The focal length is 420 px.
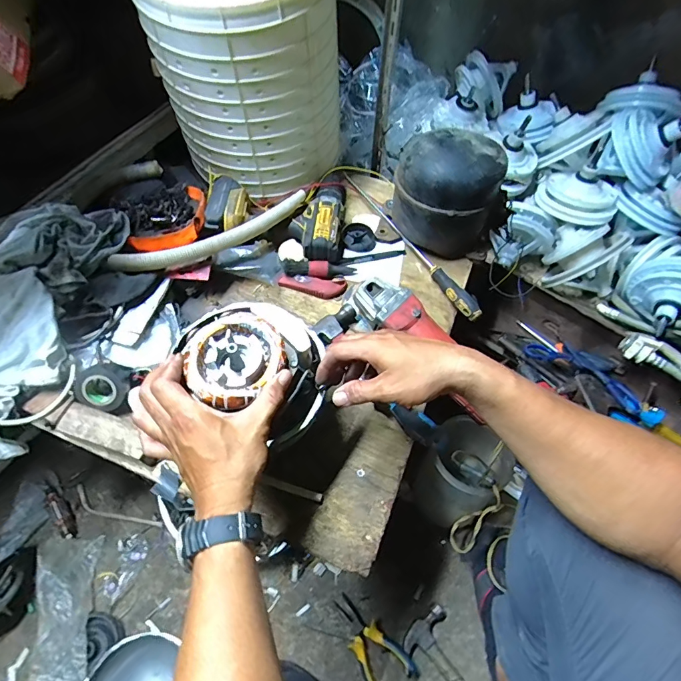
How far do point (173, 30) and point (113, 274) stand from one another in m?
0.329

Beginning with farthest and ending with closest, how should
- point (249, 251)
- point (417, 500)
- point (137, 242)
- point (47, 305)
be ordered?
1. point (417, 500)
2. point (249, 251)
3. point (137, 242)
4. point (47, 305)

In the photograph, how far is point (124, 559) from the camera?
762mm

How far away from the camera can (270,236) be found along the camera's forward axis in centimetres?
68.3

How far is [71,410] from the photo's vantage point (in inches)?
20.98

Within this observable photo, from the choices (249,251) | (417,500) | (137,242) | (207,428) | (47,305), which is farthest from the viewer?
(417,500)

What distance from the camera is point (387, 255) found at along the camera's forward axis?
71.1 cm

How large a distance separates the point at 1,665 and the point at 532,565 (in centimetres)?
83.8

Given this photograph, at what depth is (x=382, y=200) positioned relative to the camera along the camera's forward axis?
78.9 cm

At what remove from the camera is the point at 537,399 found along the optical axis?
37.1cm

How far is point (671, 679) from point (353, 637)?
1.539 feet

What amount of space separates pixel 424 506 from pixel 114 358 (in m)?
0.598

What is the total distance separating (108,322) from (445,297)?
1.640 feet

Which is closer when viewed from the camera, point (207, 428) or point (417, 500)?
point (207, 428)

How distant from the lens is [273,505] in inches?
20.09

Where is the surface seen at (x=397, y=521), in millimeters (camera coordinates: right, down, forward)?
(109, 344, 796)

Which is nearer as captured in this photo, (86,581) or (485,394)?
(485,394)

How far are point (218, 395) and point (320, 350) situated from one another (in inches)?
5.51

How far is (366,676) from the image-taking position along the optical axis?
0.675 metres

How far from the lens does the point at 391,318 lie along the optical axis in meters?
0.567

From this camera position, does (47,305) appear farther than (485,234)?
No

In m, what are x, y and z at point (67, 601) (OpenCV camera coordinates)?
(-0.452, 0.432, 0.693)

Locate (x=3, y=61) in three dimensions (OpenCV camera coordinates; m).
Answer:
(-0.397, -0.328, 0.492)
